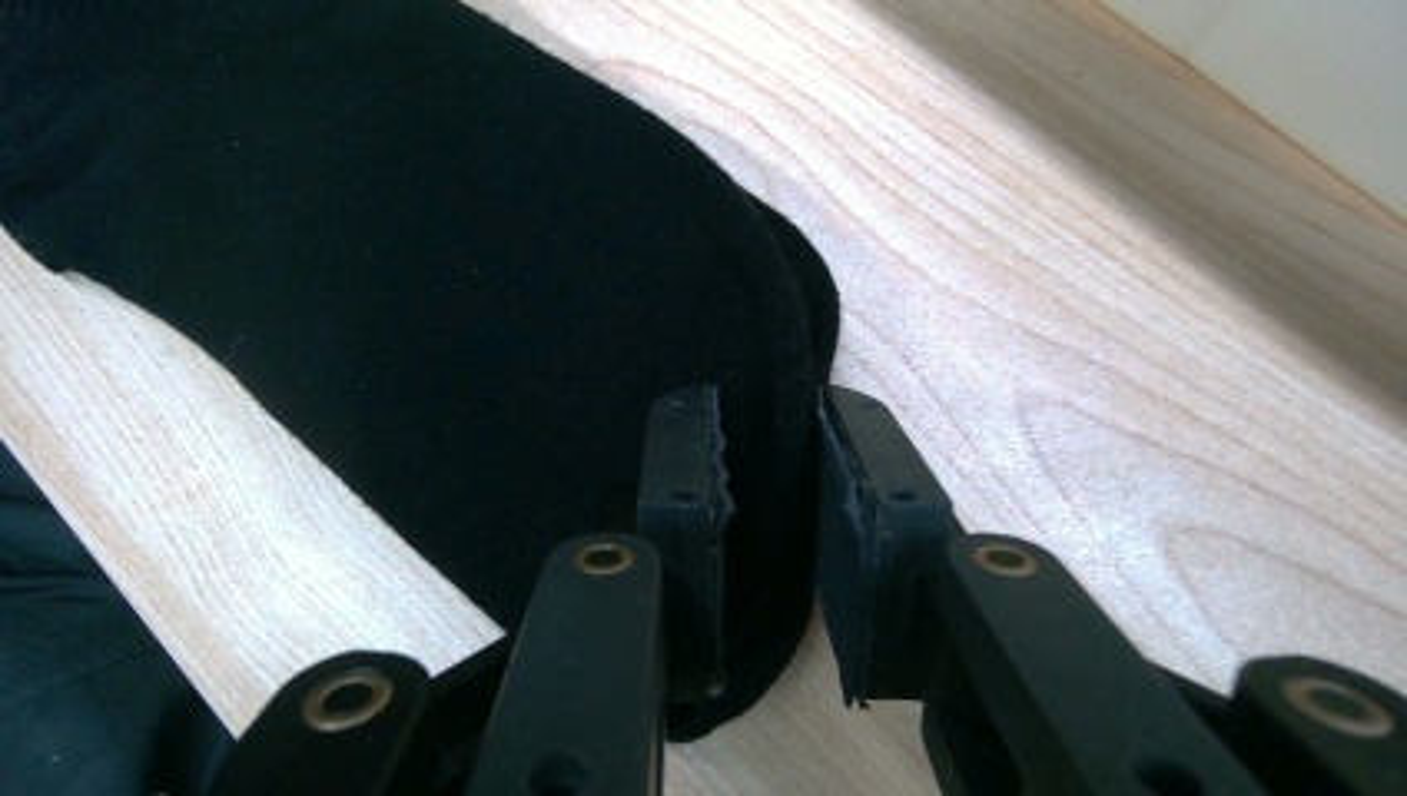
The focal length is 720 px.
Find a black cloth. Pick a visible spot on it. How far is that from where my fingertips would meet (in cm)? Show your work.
Where the fingertips would meet: at (759, 439), depth ≈ 11.2 cm
Black cloth: at (433, 237), depth ≈ 11.9 cm
Forward = object depth - fingertip depth = 11.9 - 11.2 = 0.7 cm
Right of the fingertips ≈ -5.3 cm
Down from the fingertips ≈ -3.3 cm
Straight-line distance = √(forward² + right² + down²) = √(0.7² + (-5.3)² + (-3.3)²) = 6.3 cm
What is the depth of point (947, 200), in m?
0.12
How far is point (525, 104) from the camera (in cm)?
11.8
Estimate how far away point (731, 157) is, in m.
0.13
